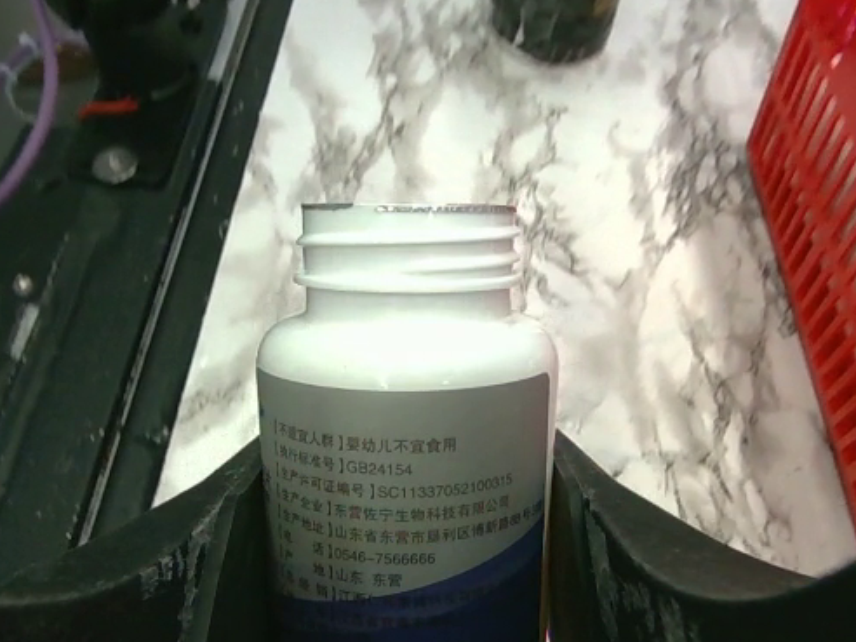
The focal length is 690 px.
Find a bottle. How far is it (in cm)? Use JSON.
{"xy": [407, 394], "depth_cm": 9.5}
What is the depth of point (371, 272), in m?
0.101
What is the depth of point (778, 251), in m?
0.427
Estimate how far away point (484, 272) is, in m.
0.104
